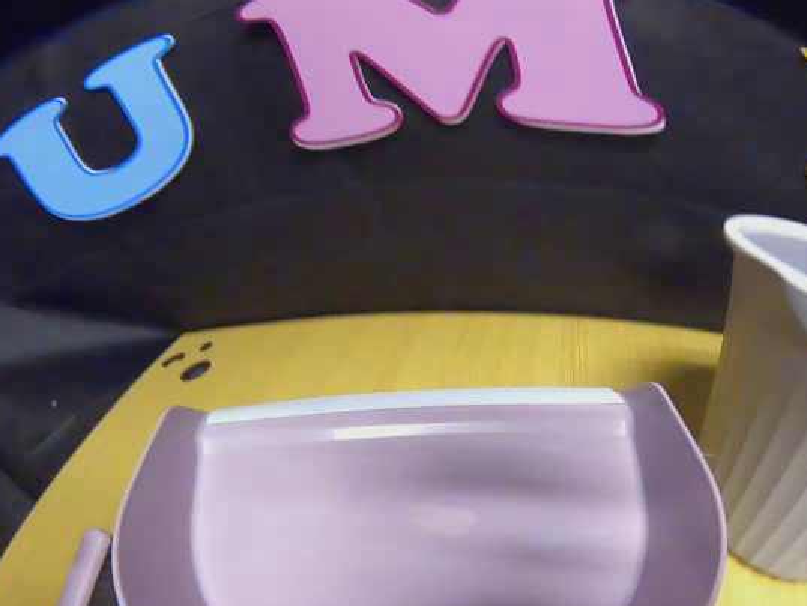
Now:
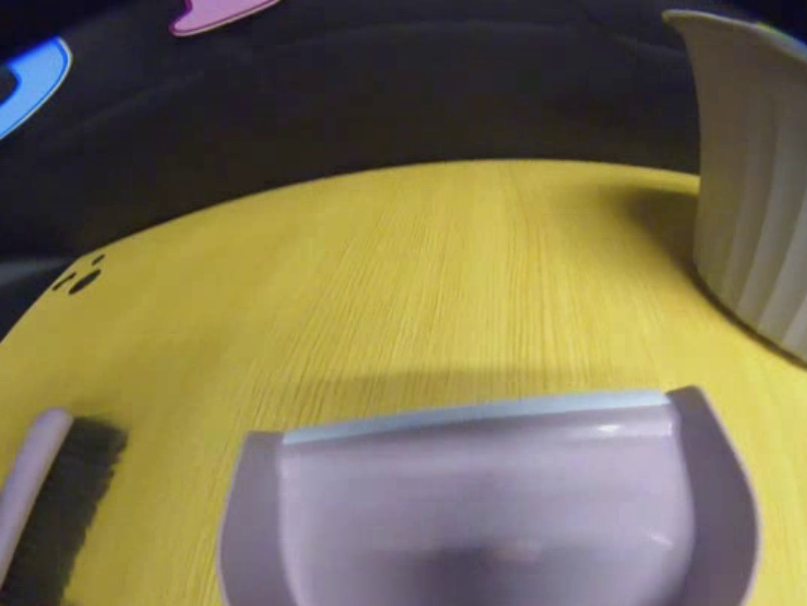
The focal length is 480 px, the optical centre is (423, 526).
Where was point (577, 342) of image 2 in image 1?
hidden
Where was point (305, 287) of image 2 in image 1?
hidden
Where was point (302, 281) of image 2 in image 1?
hidden
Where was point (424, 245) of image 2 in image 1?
hidden
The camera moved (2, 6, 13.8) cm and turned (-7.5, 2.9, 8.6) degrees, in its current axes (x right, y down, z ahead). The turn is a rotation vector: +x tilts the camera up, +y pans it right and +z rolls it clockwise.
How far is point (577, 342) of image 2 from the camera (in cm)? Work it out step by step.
Match in image 1: hidden, so can't triangulate
Estimated depth ≈ 26.7 cm
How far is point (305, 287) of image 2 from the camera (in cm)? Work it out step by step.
Match in image 1: hidden, so can't triangulate
Estimated depth ≈ 29.6 cm
